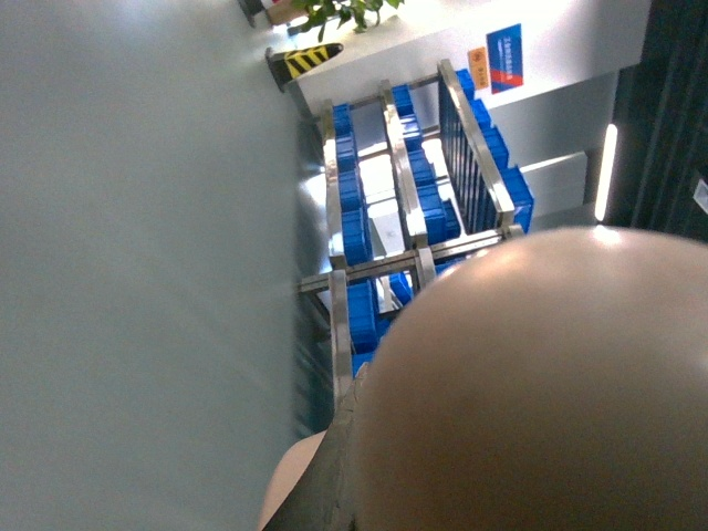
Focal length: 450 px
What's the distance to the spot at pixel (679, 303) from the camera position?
around 6.2 cm
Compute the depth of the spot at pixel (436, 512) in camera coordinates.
around 6.1 cm
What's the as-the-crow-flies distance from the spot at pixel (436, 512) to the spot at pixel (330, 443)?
around 3.6 cm
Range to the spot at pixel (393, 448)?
around 6.8 cm
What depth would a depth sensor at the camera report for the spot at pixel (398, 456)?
around 6.7 cm
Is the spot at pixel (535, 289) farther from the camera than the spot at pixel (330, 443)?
no
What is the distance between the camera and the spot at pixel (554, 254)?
around 7.2 cm
